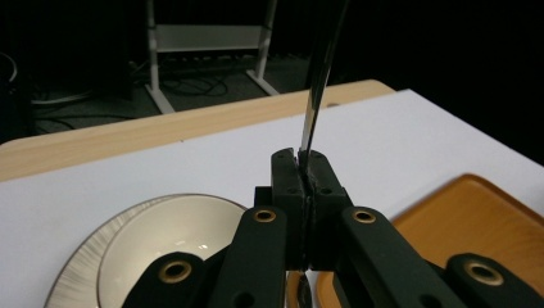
range to the bowl at <173, 231>: 8.8 in
point <467, 232> camera distance: 14.2 in
camera range to point <203, 35>: 68.0 in
distance camera to point <253, 36>: 72.6 in
the bowl at <173, 231>–point <203, 35> distance: 68.5 in
point <295, 217> ↔ point <275, 93> distance: 72.5 in
